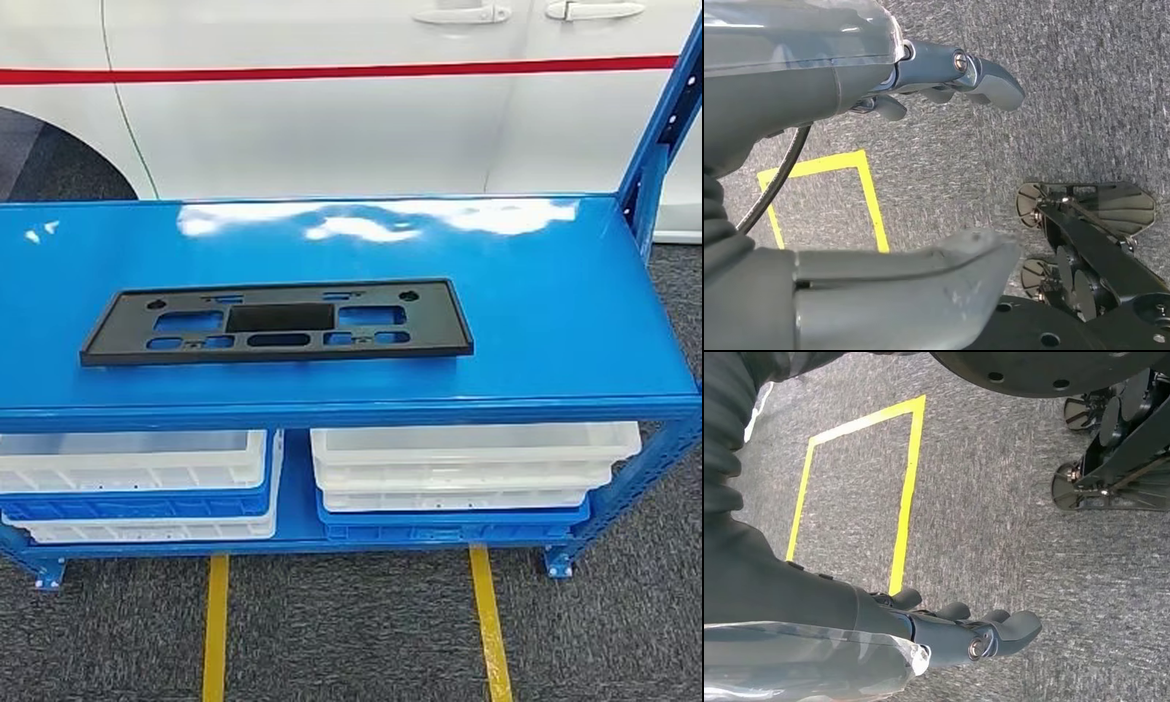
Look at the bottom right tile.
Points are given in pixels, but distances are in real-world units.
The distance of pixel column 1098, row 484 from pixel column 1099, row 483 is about 0.003 meters.
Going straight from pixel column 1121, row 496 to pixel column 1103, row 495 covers 0.034 meters.
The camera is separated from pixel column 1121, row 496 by 0.609 meters.
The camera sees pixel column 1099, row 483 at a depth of 0.584 meters.
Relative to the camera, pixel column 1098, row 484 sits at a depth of 0.585 meters.
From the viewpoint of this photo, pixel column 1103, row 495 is 0.619 meters away.
